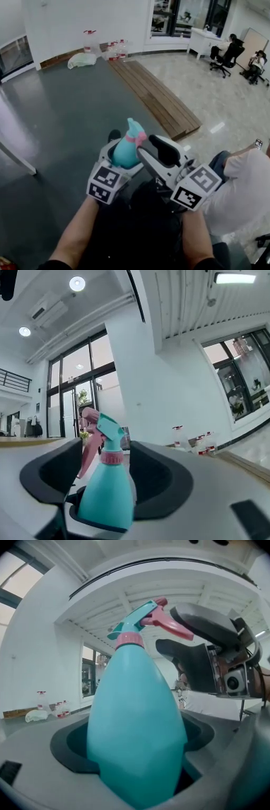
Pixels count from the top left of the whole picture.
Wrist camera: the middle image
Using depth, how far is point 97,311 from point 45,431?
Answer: around 15.6 feet
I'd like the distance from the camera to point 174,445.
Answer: around 7.1 feet
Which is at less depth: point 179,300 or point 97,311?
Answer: point 179,300
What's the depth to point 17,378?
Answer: around 8.7 feet
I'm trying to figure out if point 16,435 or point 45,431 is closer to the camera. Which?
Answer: point 16,435
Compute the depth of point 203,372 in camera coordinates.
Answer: around 7.6 feet
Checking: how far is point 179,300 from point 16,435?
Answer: around 10.4 feet
